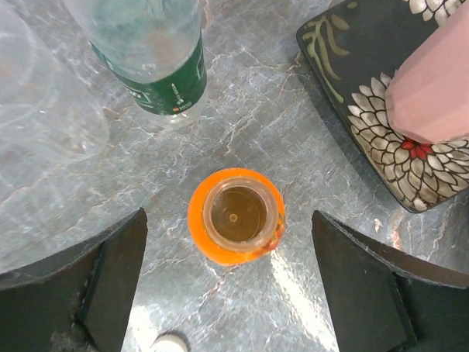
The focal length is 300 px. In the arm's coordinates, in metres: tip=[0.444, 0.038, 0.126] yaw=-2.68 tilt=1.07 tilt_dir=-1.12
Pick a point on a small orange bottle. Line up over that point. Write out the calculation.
Small orange bottle: pixel (237, 206)
Going straight down, the gripper lands at: (229, 220)
Gap right in the image ≈ 0.004 m
Gap up in the image ≈ 0.007 m
Image right, in the arm's axes = (cos(yaw), sin(yaw)) = (cos(-2.68), sin(-2.68)) = (-0.895, -0.445)
Image up, in the arm's axes = (-sin(yaw), cos(yaw)) = (0.445, -0.895)
Move = gap right × image right + gap up × image up = 0.004 × (-0.895, -0.445) + 0.007 × (0.445, -0.895) = (0.000, -0.008) m
Goal = tip + move = (0.444, 0.038) + (0.000, -0.008) = (0.444, 0.030) m
Length of the move = √(0.000² + (-0.008)²) = 0.008 m
Lined up to begin with (within 0.02 m)? 0.008 < 0.02, so yes
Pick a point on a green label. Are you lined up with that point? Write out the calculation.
Green label: pixel (171, 94)
Going straight down, the gripper lands at: (229, 220)
Gap right in the image ≈ -0.035 m
Gap up in the image ≈ 0.079 m
Image right, in the arm's axes = (cos(yaw), sin(yaw)) = (cos(-2.68), sin(-2.68)) = (-0.895, -0.445)
Image up, in the arm's axes = (-sin(yaw), cos(yaw)) = (0.445, -0.895)
Move = gap right × image right + gap up × image up = -0.035 × (-0.895, -0.445) + 0.079 × (0.445, -0.895) = (0.066, -0.055) m
Goal = tip + move = (0.444, 0.038) + (0.066, -0.055) = (0.510, -0.017) m
Length of the move = √(0.066² + (-0.055)²) = 0.086 m
Lined up (within 0.02 m)? 0.086 ≥ 0.02, so no
